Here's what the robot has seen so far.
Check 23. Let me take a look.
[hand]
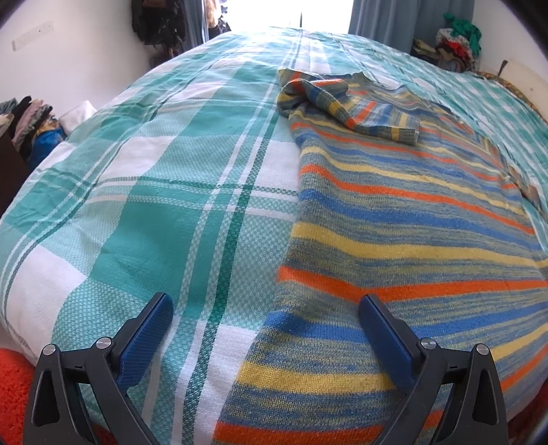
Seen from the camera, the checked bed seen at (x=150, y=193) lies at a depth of 0.153 m.
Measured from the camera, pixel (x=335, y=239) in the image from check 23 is 0.122 m away.
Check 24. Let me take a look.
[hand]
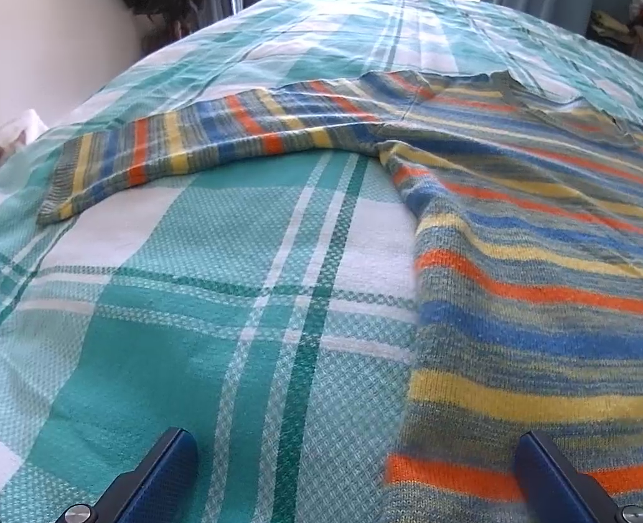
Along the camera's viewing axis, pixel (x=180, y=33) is 1.872 m out.
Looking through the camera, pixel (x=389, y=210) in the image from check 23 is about 0.143 m away.
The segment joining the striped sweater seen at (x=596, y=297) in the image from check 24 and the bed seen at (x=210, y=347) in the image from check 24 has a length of 0.159 m.
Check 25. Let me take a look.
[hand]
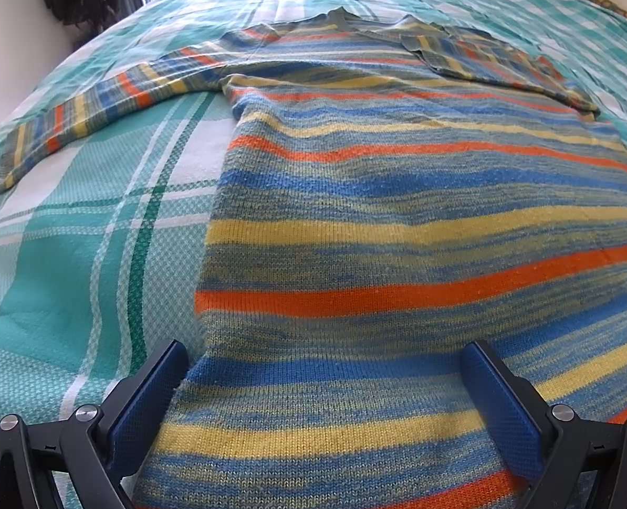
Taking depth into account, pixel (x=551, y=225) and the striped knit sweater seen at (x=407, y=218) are 0.069 m apart.
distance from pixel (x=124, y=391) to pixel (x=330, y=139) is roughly 0.147 m
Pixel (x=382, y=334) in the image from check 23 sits 0.079 m from the camera.
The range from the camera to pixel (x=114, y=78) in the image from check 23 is 1.249 m.
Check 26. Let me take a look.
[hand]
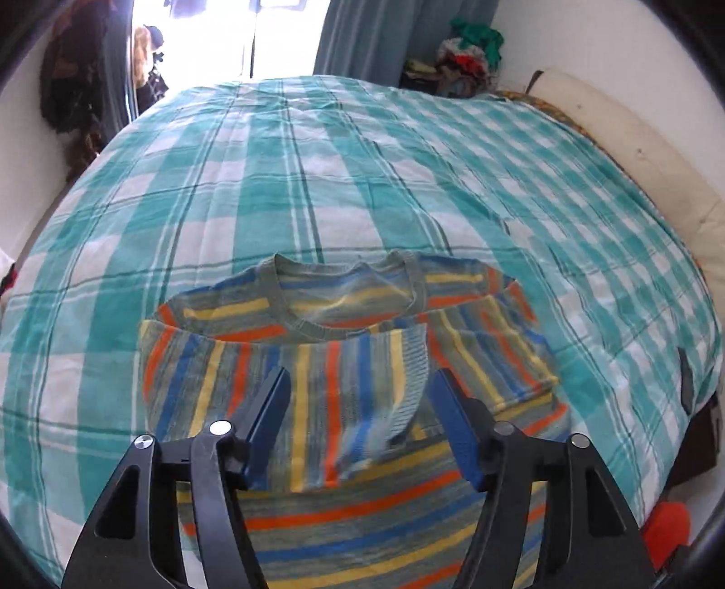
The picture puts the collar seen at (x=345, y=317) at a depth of 0.252 m.
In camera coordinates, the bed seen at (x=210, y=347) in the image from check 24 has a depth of 0.126 m.
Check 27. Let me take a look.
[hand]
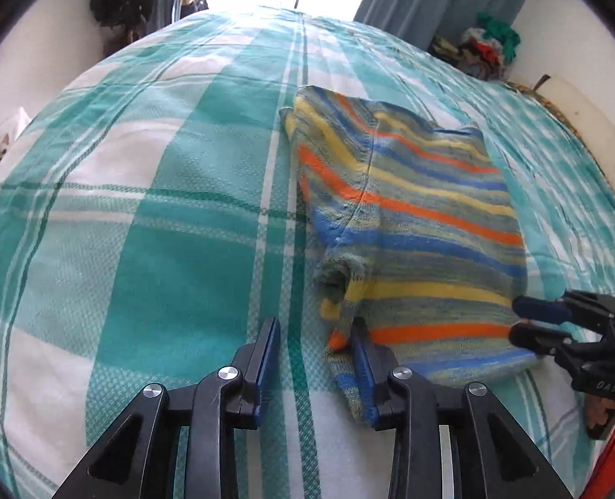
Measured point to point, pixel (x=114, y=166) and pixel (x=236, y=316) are 0.132 m apart.
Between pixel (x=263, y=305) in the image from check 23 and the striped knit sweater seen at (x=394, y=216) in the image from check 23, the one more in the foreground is pixel (x=263, y=305) in the image from check 23.
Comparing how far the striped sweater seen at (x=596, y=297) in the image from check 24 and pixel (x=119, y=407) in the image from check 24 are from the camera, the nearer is pixel (x=119, y=407) in the image from check 24.
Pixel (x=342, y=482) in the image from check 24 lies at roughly 0.090 m from the camera.
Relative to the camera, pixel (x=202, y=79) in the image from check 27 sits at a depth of 0.207 m.
